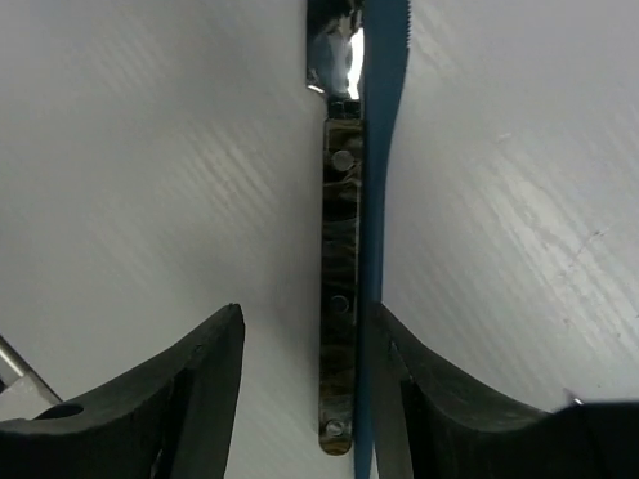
* **point 164,365 z-depth:** 0.10 metres
* **point 57,234 depth beyond point 425,56:** 0.02 metres
* **distance point 584,95 to point 357,144:** 0.07 metres
* **Distance (point 164,365, point 472,59):** 0.12 metres
* **point 357,144 depth:** 0.16 metres
* **point 584,95 depth from viewpoint:** 0.15 metres
